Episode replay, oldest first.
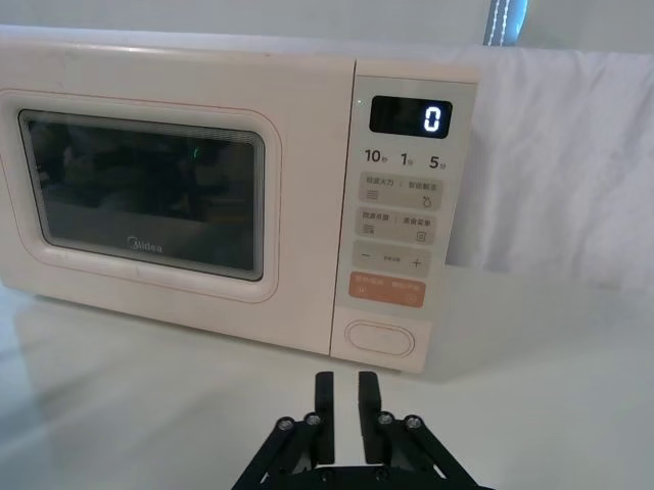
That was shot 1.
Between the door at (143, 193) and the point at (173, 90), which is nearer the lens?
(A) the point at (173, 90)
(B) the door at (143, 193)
A
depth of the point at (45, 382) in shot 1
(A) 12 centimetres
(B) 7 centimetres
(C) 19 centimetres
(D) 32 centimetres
D
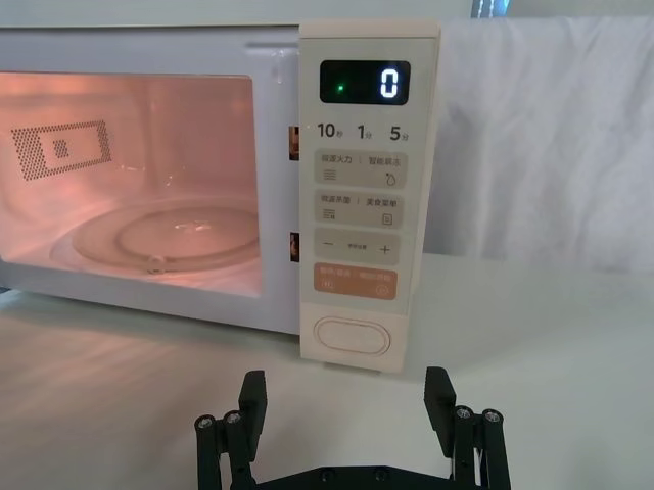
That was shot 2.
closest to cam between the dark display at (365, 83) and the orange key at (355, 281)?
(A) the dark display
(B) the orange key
A
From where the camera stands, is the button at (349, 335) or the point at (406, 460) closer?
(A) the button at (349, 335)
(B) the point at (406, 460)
B
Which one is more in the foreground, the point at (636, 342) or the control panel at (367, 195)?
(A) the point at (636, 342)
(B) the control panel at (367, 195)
B
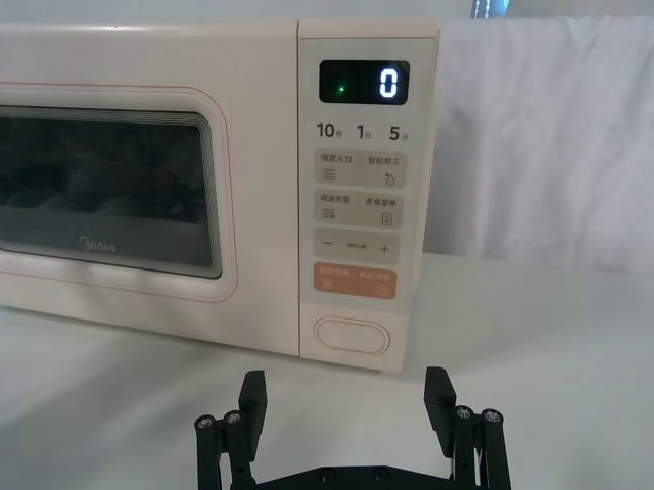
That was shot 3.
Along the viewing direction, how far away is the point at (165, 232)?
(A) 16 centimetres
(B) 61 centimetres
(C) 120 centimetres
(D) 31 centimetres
D
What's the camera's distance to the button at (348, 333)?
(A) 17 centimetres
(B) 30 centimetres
B
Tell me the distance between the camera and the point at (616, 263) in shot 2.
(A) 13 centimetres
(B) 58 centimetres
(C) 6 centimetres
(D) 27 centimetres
B
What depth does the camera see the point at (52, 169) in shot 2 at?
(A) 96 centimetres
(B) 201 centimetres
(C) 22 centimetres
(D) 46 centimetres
D
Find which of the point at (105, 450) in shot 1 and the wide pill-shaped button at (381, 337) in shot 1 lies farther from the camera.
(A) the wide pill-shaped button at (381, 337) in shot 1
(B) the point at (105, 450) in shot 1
A
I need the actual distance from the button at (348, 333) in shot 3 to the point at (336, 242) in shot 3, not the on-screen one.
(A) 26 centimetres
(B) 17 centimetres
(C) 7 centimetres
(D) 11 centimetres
C
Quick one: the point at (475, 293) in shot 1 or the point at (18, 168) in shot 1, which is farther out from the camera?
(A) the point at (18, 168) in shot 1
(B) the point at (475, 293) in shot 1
B
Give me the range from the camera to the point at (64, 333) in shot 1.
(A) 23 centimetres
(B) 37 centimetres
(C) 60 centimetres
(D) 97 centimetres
B
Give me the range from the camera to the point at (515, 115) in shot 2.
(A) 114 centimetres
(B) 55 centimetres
B
